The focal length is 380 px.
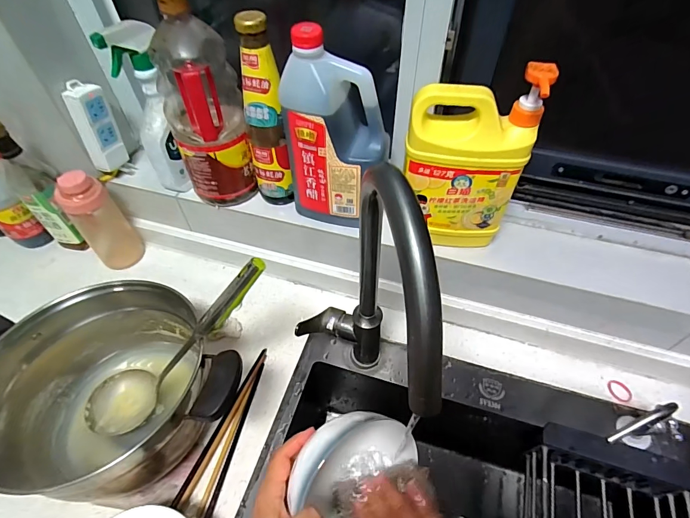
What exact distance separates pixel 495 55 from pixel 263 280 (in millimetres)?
496

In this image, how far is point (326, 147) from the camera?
483mm

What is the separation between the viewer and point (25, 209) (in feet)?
2.21

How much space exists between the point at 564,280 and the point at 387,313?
0.27 m

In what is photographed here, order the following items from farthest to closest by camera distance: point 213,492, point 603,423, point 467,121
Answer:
1. point 603,423
2. point 213,492
3. point 467,121

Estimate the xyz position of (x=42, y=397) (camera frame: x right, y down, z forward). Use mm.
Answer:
(-398, 181, 500)

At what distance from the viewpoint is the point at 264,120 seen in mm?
505

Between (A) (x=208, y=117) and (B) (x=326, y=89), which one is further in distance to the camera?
(A) (x=208, y=117)

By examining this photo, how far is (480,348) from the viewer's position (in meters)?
0.61

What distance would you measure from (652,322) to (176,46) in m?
0.73

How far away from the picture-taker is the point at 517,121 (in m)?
0.43

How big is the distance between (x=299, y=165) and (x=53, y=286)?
53.6 cm

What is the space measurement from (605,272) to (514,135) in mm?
277

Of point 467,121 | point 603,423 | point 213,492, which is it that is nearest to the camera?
point 467,121

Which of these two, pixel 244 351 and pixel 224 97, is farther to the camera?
pixel 244 351

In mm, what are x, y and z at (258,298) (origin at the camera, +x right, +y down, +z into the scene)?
(-151, 68, 666)

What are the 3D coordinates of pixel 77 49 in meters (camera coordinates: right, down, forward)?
(-0.400, -0.314, 0.570)

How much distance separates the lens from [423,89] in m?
0.42

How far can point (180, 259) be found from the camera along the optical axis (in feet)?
2.35

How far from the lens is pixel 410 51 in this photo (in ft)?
1.52

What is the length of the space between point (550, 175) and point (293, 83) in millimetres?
413

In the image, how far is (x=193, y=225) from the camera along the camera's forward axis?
69.2 cm

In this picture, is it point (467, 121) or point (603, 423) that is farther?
point (603, 423)
